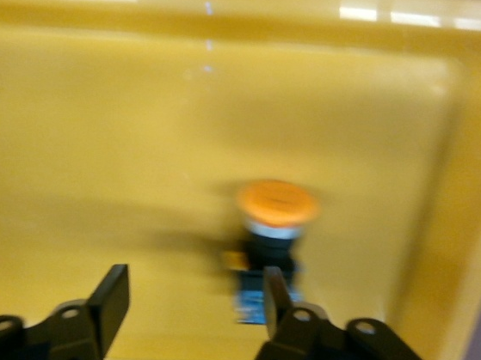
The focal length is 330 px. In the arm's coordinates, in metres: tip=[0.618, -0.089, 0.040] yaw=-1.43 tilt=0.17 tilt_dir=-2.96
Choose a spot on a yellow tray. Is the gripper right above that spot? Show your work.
Yellow tray: pixel (115, 99)
Where the gripper would land: (200, 238)
Error right in the picture: about -0.044 m
Error up in the picture: about 0.085 m
Picture right, in the arm's axes = (cos(yaw), sin(yaw)) = (cos(-1.43), sin(-1.43)) = (0.140, -0.990)
Picture up, in the arm's axes = (-sin(yaw), cos(yaw)) = (0.990, 0.140)
Move = error right * picture right + error up * picture up = -0.044 * (0.140, -0.990) + 0.085 * (0.990, 0.140) = (0.078, 0.055) m
Goal = tip + move = (0.618, -0.089) + (0.078, 0.055) = (0.696, -0.034) m
Distance to move = sqrt(0.078^2 + 0.055^2) = 0.095 m
Lined up (within 0.02 m)? 0.095 >= 0.02, so no
